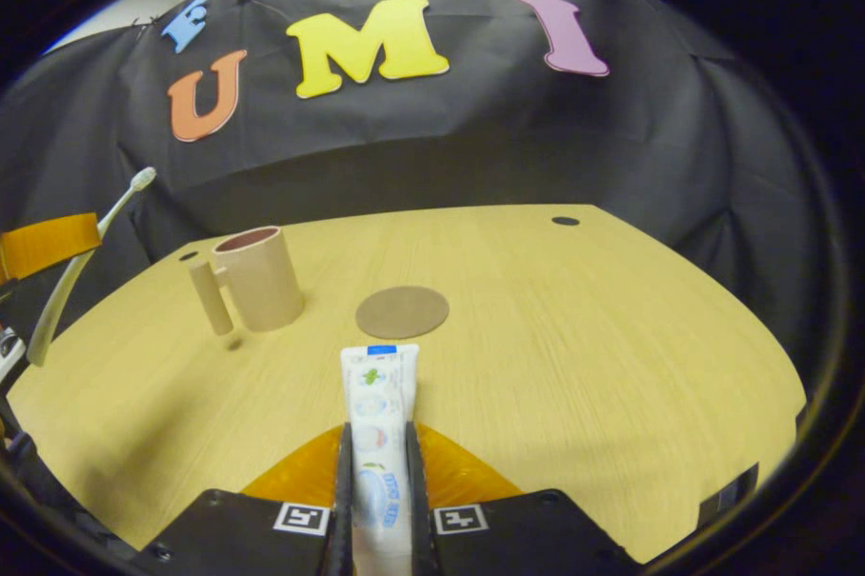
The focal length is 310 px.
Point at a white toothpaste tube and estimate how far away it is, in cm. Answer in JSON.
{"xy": [381, 365], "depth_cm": 15.3}
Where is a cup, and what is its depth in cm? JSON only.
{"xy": [254, 272], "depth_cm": 27.4}
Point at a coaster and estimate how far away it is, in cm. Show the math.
Position in the image: (403, 312)
Edges: (356, 312), (448, 312)
Size in the image = 448 - 356 = 92 px
Actual size: about 9.2 cm
Depth = focal length * actual size / size in the image = 310 * 9.2 / 92 = 31.0 cm
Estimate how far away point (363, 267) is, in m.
0.418
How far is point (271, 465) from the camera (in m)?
0.160
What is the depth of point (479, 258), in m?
0.392
